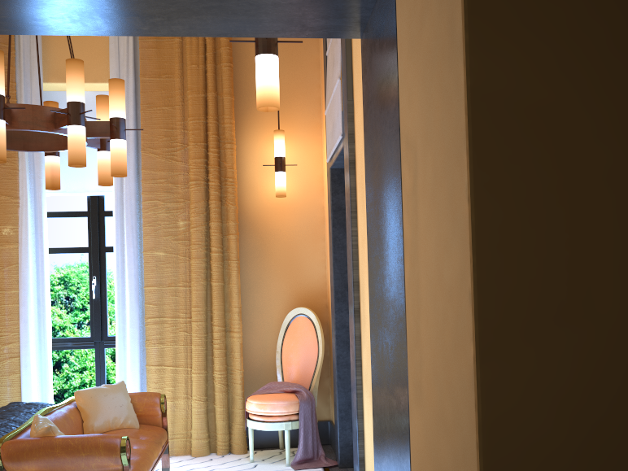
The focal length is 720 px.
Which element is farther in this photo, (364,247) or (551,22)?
(364,247)

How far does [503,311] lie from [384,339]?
0.87 meters

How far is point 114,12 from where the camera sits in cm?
213

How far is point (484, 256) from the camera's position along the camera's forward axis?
3.94 ft

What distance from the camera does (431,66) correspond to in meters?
1.45

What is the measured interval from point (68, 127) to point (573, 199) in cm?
301

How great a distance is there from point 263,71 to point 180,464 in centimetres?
359

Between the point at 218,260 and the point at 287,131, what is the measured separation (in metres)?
1.24

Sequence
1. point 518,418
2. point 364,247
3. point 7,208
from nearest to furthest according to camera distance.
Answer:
point 518,418, point 364,247, point 7,208

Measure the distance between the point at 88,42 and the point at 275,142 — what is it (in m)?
1.72

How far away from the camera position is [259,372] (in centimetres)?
589

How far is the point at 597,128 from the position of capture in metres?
1.23

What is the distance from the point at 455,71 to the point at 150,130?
15.8ft

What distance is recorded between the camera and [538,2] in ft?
4.07

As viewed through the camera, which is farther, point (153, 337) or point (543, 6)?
point (153, 337)

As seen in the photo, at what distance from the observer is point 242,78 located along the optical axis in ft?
19.9

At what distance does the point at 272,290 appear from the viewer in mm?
5953

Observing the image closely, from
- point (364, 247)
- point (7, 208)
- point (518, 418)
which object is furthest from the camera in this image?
point (7, 208)

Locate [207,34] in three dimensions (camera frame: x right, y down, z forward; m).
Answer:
(-0.33, -0.63, 2.32)

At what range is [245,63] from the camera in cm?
607

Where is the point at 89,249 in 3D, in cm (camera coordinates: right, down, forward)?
(-187, 12, 611)

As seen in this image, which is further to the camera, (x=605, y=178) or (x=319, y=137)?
(x=319, y=137)

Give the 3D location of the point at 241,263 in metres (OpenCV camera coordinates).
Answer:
(-0.60, 0.23, 5.95)
